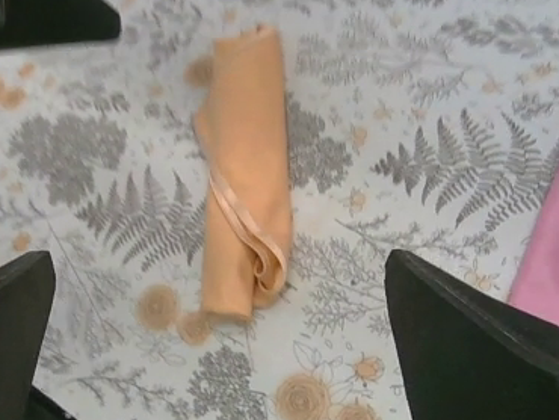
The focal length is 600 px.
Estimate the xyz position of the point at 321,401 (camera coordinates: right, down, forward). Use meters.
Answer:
(0.029, 0.139, 0.443)

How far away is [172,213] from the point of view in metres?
0.537

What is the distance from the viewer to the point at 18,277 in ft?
0.398

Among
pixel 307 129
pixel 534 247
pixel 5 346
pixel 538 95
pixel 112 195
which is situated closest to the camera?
pixel 5 346

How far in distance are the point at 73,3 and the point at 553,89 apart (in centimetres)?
38.3

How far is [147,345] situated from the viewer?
497mm

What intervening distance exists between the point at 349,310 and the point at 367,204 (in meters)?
0.087

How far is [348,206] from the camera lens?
19.39 inches

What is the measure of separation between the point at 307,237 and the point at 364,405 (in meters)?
0.136

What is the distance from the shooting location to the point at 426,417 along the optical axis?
125 millimetres

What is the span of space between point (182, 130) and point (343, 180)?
17.0 centimetres

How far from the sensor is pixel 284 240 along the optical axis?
483 millimetres

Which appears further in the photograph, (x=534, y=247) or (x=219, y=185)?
(x=219, y=185)

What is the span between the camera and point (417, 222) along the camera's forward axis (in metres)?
0.471

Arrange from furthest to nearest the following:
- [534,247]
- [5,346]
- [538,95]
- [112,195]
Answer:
1. [112,195]
2. [538,95]
3. [534,247]
4. [5,346]

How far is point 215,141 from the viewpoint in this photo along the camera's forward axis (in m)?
0.523

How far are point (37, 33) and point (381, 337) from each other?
319mm

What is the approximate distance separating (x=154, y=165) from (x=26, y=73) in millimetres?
235

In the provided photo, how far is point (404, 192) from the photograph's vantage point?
0.484 m

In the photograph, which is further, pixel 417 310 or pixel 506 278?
pixel 506 278

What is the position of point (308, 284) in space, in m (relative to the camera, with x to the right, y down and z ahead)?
(0.022, 0.059, 0.477)

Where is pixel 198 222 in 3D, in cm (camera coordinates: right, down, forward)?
(-7.3, 1.1, 52.6)
